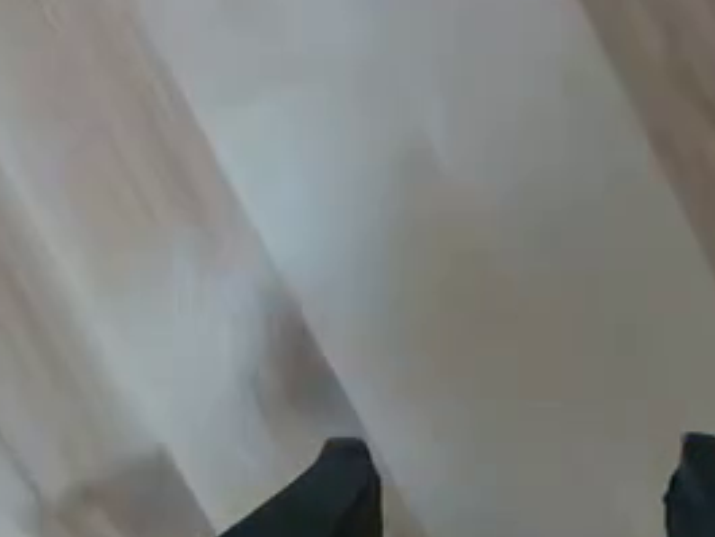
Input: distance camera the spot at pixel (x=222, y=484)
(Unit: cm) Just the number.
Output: 21
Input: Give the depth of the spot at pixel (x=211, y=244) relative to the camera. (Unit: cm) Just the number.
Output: 20
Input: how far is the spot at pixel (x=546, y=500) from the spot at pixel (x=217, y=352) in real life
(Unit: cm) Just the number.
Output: 8
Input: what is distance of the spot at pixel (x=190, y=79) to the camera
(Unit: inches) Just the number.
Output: 8
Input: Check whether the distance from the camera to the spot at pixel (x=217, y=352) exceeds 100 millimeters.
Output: Yes
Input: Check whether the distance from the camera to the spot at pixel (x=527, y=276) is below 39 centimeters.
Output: Yes
